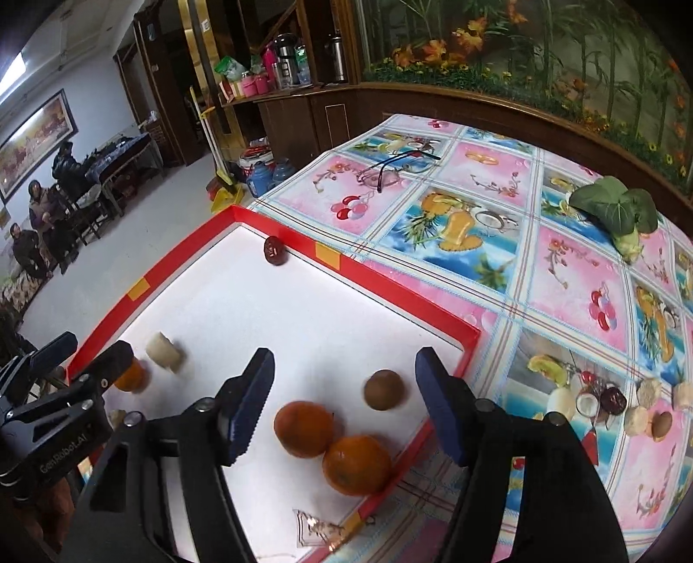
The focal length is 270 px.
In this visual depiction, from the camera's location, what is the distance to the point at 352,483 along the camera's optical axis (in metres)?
0.100

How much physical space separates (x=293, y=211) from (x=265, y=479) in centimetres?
25.8

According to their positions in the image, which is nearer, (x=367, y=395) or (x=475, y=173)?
(x=367, y=395)

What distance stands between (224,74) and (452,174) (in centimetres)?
177.4

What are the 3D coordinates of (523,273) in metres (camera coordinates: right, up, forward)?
(0.162, 0.011, 0.200)

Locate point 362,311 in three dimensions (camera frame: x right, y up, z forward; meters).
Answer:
(0.014, -0.018, 0.191)

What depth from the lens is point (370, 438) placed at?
11.6 cm

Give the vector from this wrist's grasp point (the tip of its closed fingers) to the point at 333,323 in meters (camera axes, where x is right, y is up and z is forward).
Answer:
(-0.008, 0.010, 0.058)

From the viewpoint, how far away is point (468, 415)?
0.069 m

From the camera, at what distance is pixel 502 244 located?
225mm

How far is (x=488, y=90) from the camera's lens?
759 mm

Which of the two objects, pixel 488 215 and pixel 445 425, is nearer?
pixel 445 425

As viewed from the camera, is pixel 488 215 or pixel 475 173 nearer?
pixel 488 215

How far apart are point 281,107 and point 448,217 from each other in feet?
4.499

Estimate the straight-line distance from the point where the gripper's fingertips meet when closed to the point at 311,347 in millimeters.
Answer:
54

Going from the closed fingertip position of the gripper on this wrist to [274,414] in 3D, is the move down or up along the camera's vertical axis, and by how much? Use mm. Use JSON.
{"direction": "down", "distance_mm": 44}

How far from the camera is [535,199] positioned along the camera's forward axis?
0.267m

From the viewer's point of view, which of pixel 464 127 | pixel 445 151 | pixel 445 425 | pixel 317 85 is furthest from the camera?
pixel 317 85

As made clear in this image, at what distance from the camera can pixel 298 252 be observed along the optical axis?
229mm

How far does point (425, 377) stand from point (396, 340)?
7.5 cm

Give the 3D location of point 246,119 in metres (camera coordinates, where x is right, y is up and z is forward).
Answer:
(-0.711, 1.222, 1.593)

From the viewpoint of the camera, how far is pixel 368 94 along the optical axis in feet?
3.392

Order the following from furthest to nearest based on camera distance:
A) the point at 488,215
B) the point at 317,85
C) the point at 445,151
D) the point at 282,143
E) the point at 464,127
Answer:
the point at 282,143, the point at 317,85, the point at 464,127, the point at 445,151, the point at 488,215

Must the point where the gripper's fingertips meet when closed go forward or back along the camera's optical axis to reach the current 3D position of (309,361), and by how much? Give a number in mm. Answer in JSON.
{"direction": "forward", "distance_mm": 42}

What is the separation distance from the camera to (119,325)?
0.633 ft

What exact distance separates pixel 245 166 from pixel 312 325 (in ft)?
5.857

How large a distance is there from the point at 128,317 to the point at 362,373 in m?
0.230
